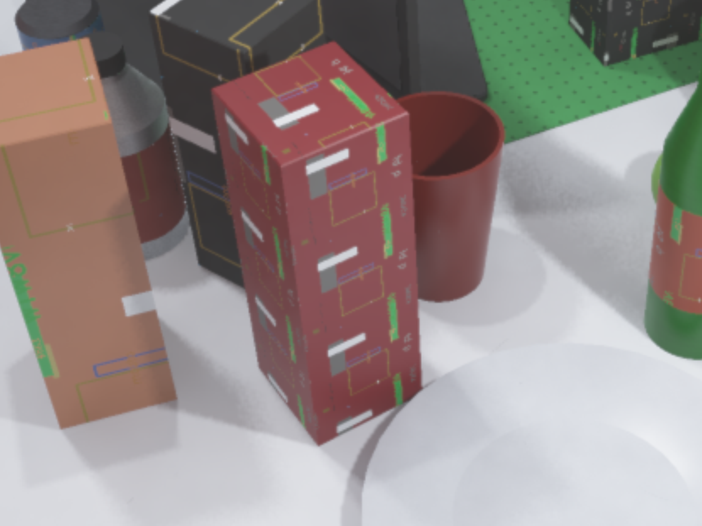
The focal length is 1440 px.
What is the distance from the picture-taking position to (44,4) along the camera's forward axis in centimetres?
92.5

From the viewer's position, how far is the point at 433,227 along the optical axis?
0.845 m

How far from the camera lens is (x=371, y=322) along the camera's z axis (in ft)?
2.565

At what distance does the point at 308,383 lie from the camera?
2.582 feet

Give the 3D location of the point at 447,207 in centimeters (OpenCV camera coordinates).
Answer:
(5.6, -3.2, 83.2)

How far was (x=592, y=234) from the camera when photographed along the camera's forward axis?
935 millimetres

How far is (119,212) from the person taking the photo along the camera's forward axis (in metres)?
0.750

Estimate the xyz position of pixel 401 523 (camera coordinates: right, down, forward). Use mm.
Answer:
(27, 139, 768)

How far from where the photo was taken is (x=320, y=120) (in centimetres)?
70.0

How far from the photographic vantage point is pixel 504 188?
3.193ft

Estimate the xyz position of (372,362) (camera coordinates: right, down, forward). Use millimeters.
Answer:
(12, 56, 804)

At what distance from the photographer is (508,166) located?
98.9 centimetres
